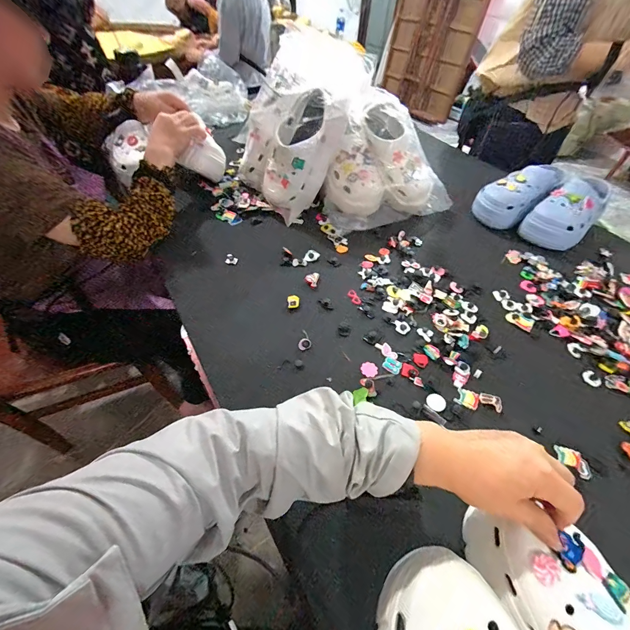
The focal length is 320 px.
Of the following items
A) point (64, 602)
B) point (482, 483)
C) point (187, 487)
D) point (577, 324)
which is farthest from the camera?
point (577, 324)

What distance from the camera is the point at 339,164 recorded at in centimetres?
69.0

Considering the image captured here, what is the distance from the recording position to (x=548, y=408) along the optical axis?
459 mm

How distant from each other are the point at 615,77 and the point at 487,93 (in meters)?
0.306

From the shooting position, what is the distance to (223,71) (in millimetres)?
1093

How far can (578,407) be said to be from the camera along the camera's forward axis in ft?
1.511

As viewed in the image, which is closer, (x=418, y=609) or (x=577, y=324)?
(x=418, y=609)

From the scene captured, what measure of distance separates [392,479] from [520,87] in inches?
47.17

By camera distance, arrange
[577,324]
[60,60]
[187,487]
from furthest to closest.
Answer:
[60,60] → [577,324] → [187,487]

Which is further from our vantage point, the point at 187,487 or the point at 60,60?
the point at 60,60

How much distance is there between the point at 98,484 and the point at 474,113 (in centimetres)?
132.5

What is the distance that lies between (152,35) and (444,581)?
2445 mm

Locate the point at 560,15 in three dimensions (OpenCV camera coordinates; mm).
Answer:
(608, -740, 783)

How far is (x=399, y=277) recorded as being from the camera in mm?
609

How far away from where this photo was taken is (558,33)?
801 millimetres

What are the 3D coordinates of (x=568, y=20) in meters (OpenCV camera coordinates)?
(0.625, -0.725, 0.781)

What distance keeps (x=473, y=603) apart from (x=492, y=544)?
0.205ft

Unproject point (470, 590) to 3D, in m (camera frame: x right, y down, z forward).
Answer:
(0.128, 0.227, 0.261)

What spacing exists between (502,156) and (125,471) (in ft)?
4.307

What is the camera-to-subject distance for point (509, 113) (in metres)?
0.998

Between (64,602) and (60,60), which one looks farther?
(60,60)

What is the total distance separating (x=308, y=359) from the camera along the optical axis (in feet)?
1.600

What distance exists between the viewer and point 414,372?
478 mm
